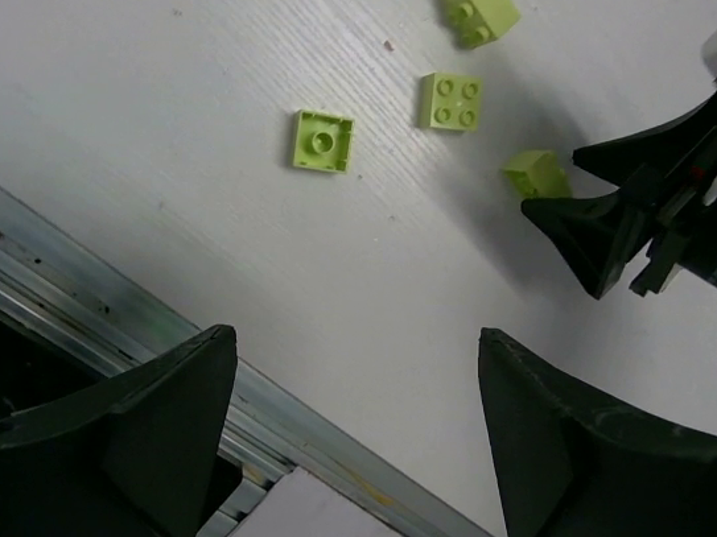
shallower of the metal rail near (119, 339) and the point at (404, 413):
the metal rail near (119, 339)
